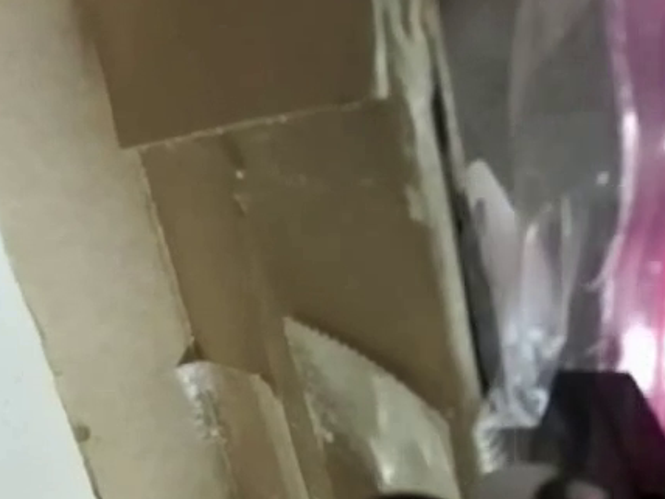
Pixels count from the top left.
Tell which is farther away: the spot at column 351, row 272 or the spot at column 69, row 344. Reply in plain English.
I'd go with the spot at column 69, row 344.
The spot at column 358, row 372 or the spot at column 123, row 184, farther from camera? Reply in plain English.
The spot at column 123, row 184 is further.
Estimate the distance that separates the spot at column 261, row 111 and the spot at column 224, row 313. Reply in plain English.
Somewhere around 0.068 m.
